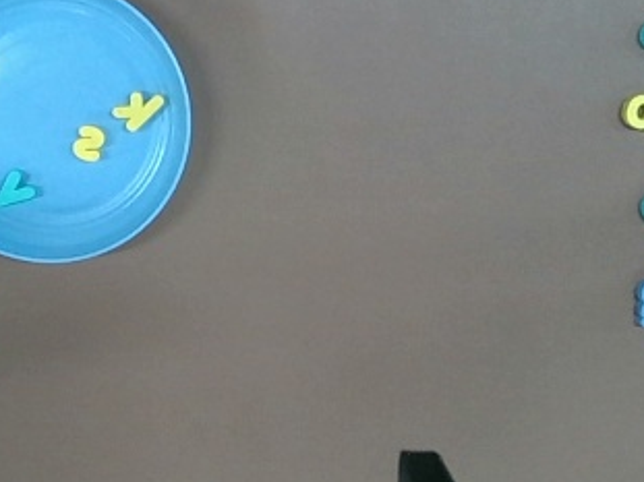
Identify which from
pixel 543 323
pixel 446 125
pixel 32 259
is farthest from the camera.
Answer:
pixel 543 323

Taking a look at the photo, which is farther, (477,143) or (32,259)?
(477,143)

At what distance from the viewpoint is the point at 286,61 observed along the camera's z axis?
0.56m

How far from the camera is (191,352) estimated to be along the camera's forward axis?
1.982 ft

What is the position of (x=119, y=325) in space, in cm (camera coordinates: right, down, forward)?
(-15.1, 6.3, 59.2)

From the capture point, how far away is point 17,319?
580 mm

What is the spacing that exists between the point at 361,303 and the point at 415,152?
119 mm

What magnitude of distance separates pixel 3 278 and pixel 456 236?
0.34m

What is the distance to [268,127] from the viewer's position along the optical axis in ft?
1.87

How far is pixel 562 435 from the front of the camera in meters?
0.66

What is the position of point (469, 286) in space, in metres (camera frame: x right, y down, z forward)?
(0.107, 0.032, 0.619)

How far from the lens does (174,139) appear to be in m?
0.55

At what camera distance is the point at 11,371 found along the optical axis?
0.59 metres

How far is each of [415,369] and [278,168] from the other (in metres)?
0.19

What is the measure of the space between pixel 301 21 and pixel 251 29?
0.04 meters

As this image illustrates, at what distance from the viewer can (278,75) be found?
562 millimetres

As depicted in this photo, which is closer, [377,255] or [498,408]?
[377,255]

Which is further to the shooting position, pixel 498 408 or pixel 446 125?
pixel 498 408

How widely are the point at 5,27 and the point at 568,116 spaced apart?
404 mm

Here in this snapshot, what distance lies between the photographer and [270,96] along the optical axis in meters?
0.56

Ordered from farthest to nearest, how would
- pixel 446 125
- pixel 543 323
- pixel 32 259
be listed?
1. pixel 543 323
2. pixel 446 125
3. pixel 32 259

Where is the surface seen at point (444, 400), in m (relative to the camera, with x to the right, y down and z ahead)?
(0.090, 0.119, 0.639)

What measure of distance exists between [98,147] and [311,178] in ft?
0.51
